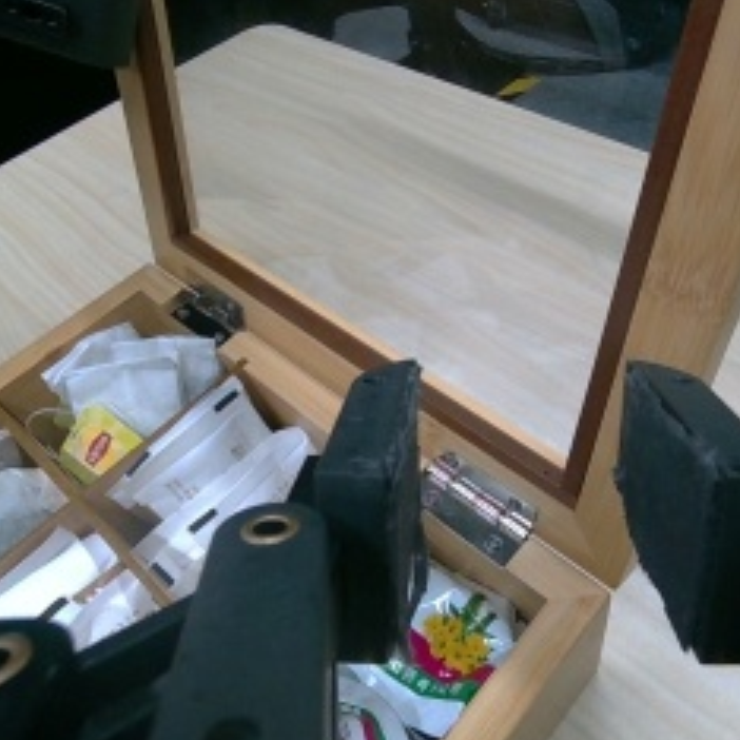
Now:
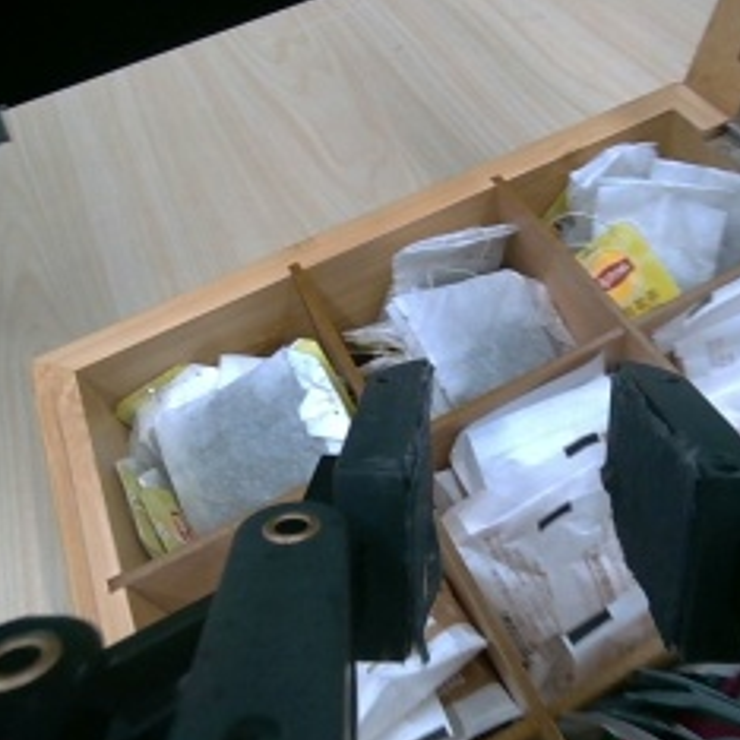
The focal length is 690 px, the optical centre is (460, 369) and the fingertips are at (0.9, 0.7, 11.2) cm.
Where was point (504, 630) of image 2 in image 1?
out of view
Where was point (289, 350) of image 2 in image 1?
out of view
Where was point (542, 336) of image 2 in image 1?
[41, 519]
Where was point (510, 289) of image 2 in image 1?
[4, 488]
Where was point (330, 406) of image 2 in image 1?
out of view
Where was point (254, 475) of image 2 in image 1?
out of view
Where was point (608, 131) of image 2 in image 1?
[84, 325]
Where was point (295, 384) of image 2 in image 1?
out of view
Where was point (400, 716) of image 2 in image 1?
out of view
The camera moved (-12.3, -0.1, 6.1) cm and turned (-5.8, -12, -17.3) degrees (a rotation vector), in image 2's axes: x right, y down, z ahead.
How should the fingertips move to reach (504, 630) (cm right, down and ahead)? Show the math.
In image 1: out of view, so can't triangulate
Depth ≈ 14.3 cm
Right of the camera = (x - centre x) · depth / focal length = (504 - 460) · 14.3 / 690 = 0.9 cm
Down from the camera = (y - centre y) · depth / focal length = (630 - 369) · 14.3 / 690 = 5.4 cm
From the fingertips = (right, down, depth) - fingertips = (0.9, 5.4, 14.3) - (0.9, 0.7, 11.2) = (0.0, 4.7, 3.1) cm
Between the fingers? no
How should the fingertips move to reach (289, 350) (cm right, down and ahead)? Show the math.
In image 1: out of view, so can't triangulate
Depth ≈ 18.2 cm
Right of the camera = (x - centre x) · depth / focal length = (289 - 460) · 18.2 / 690 = -4.5 cm
Down from the camera = (y - centre y) · depth / focal length = (350 - 369) · 18.2 / 690 = -0.5 cm
From the fingertips = (right, down, depth) - fingertips = (-4.5, -0.5, 18.2) - (0.9, 0.7, 11.2) = (-5.4, -1.2, 7.0) cm
Between the fingers? no
